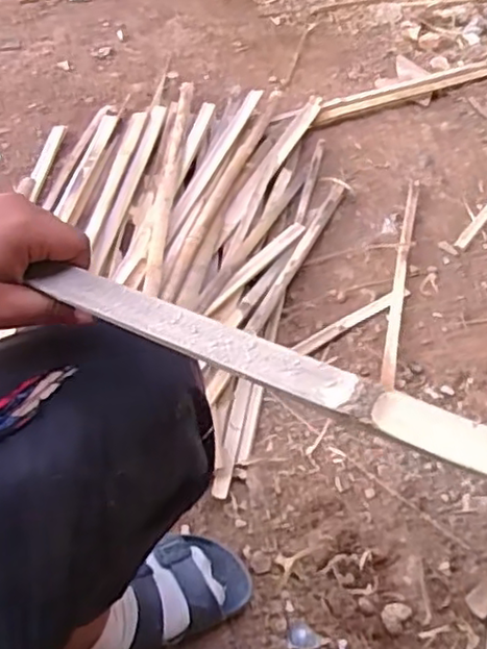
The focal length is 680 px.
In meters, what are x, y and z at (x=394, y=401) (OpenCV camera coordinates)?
(0.074, 0.036, 0.349)

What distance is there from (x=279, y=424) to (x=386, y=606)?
0.254m

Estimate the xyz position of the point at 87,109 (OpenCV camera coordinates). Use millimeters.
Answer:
(-329, -452, 1366)

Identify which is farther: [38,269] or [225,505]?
[225,505]

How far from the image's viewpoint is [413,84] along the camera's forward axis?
1530 millimetres

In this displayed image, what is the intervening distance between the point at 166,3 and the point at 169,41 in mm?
188

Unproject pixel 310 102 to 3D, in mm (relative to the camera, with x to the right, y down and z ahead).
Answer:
(146, -486, 1449)

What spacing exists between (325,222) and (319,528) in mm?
533

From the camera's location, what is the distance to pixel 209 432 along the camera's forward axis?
0.504m

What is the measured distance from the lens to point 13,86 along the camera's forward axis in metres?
1.420

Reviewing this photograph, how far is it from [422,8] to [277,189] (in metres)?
0.843

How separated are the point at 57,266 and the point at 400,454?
0.657 m

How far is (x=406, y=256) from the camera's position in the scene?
1.186m

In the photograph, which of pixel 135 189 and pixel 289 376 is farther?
pixel 135 189

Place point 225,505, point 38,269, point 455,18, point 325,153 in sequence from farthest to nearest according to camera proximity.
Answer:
point 455,18
point 325,153
point 225,505
point 38,269

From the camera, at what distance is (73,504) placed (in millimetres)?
439

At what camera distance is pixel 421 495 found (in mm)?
939

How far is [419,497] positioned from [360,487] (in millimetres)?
77

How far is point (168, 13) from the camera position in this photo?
1.692 m

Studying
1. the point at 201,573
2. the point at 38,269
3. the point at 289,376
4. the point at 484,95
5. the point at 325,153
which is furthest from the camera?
the point at 484,95

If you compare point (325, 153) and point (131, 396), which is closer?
point (131, 396)

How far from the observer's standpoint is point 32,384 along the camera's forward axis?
44.1cm

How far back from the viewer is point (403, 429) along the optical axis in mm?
341
